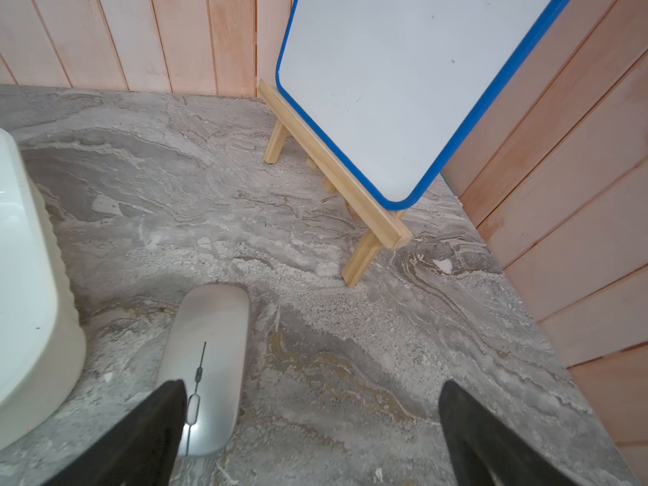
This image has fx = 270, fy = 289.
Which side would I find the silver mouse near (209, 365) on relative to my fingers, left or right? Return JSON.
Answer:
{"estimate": "left"}
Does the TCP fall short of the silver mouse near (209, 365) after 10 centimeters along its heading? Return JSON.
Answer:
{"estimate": false}
